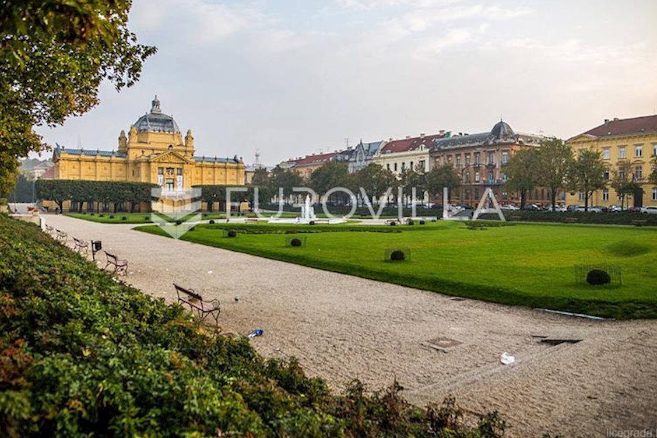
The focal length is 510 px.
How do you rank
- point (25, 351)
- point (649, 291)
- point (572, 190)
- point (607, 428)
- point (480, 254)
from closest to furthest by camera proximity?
1. point (25, 351)
2. point (607, 428)
3. point (649, 291)
4. point (480, 254)
5. point (572, 190)

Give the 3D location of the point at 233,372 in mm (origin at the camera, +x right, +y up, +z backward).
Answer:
(-1077, -1739, -5757)

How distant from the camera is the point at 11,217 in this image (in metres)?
36.9

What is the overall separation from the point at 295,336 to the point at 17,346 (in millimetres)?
6822

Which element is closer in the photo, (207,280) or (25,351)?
(25,351)

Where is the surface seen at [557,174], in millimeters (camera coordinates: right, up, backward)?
(27656, 5359, -61177)

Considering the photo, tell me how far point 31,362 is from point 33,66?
31.3 ft

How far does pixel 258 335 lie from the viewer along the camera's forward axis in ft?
36.3

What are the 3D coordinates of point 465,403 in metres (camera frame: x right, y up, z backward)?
(1.97, -2.64, -7.29)

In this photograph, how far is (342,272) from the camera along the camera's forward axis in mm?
20291

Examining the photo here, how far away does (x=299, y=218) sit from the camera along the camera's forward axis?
5859 cm

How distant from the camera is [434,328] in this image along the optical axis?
11764 millimetres

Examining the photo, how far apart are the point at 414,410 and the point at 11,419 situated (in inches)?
165

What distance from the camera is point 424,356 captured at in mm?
9663

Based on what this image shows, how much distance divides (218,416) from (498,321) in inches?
390

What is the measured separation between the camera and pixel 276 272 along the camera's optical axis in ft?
67.1

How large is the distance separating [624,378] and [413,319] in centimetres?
509

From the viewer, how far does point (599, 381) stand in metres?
8.14

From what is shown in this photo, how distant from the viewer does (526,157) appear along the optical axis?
64.4 m

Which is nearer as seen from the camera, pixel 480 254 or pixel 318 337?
pixel 318 337

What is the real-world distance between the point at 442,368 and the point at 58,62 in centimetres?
1004

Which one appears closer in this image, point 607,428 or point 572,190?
point 607,428

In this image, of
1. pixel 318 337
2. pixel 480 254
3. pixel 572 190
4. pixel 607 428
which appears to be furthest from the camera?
pixel 572 190
